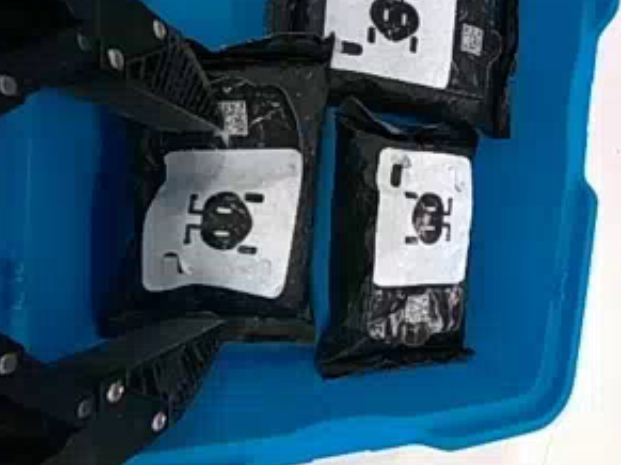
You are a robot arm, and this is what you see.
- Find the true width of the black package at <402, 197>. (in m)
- ~0.067 m
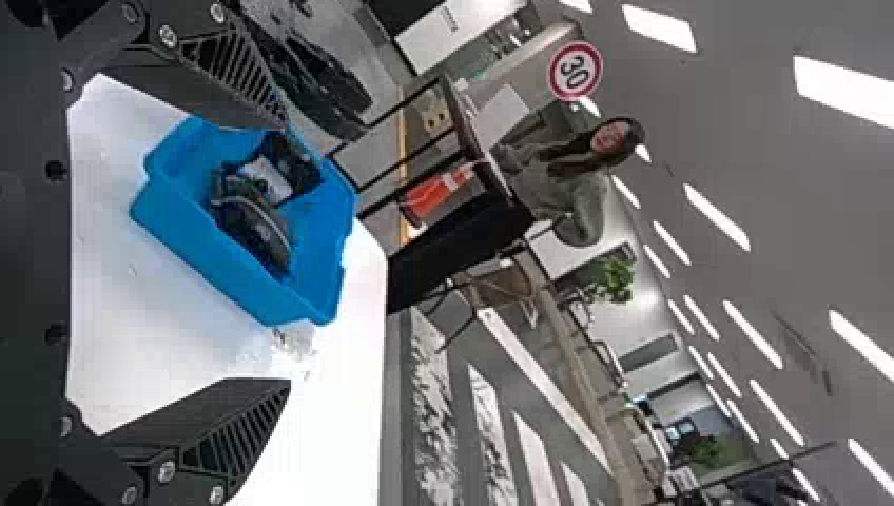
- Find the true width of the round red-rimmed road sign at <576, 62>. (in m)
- ~0.400 m
